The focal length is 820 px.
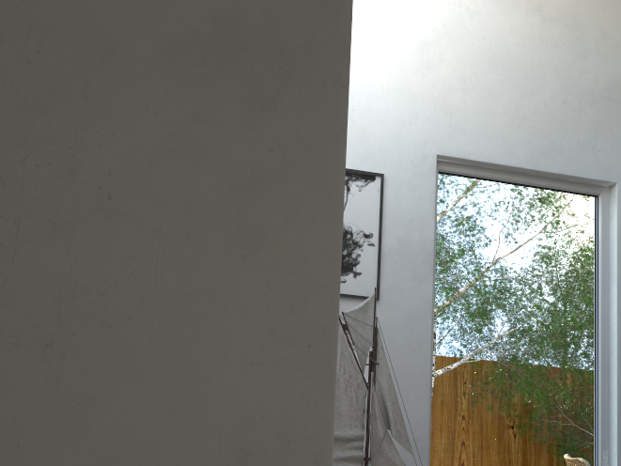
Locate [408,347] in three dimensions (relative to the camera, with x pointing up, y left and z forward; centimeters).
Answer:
(-51, -43, 373)

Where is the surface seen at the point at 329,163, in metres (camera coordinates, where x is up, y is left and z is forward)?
(0.14, -0.04, 1.76)

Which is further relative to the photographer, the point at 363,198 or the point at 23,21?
the point at 363,198

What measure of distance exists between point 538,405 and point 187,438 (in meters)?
2.82

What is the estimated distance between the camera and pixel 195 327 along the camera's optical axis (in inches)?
62.6

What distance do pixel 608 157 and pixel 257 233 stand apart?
3.08m

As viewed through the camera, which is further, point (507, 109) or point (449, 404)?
point (507, 109)

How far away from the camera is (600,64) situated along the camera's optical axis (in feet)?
14.4

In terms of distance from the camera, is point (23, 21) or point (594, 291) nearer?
point (23, 21)

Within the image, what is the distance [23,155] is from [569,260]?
3.25 m

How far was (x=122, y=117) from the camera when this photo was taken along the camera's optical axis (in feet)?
5.31

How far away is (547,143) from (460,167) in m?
0.46

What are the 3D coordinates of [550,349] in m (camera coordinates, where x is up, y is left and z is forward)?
(-0.57, -1.14, 4.08)

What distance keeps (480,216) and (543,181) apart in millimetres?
381

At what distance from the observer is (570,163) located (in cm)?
421

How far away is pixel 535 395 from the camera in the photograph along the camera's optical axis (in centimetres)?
401

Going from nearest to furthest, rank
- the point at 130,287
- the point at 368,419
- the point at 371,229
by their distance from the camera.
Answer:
the point at 130,287
the point at 368,419
the point at 371,229

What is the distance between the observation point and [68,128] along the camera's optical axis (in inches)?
62.0

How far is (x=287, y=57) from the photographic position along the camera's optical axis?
1767mm

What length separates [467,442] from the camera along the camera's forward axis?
3.84 meters

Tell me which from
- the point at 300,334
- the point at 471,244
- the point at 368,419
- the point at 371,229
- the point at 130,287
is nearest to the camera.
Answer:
the point at 130,287

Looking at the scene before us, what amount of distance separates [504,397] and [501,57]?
1636mm

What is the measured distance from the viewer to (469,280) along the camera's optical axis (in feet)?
13.1
